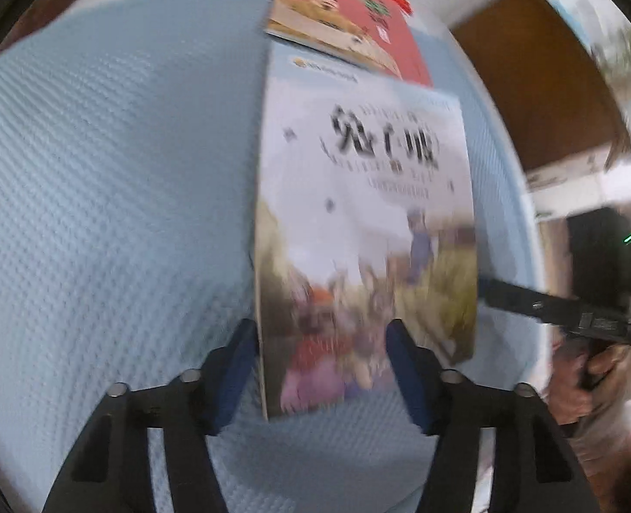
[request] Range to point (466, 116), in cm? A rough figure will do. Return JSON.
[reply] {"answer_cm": 24}
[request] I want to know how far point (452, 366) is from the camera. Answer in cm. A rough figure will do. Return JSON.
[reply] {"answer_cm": 17}
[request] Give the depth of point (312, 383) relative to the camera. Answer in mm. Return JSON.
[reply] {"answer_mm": 126}
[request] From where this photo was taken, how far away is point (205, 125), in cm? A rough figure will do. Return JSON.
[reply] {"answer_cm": 12}
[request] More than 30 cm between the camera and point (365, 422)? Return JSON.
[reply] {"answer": false}
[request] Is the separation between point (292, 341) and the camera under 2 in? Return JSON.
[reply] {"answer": false}
